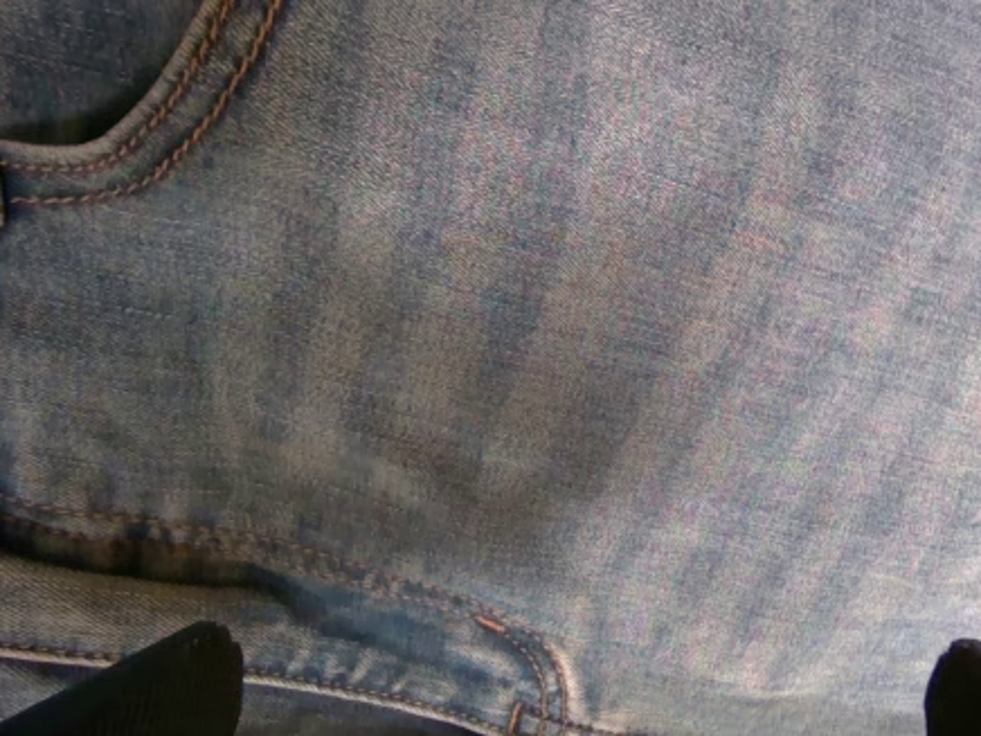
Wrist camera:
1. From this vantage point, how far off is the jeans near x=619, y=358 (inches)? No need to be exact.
Seen from the camera, the jeans near x=619, y=358 lies at a depth of 6 in.
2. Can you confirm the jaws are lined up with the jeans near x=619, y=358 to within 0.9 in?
yes
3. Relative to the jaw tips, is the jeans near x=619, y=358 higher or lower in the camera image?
In the camera image, the jeans near x=619, y=358 appears higher than the jaw tips.
